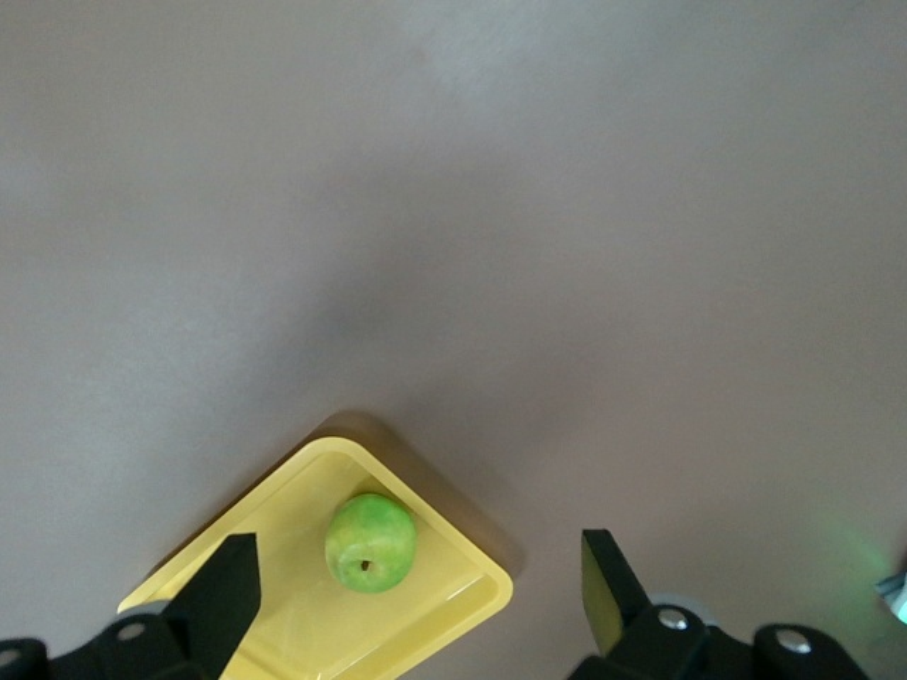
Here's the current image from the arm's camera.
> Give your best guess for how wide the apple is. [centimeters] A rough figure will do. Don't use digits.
eight centimetres
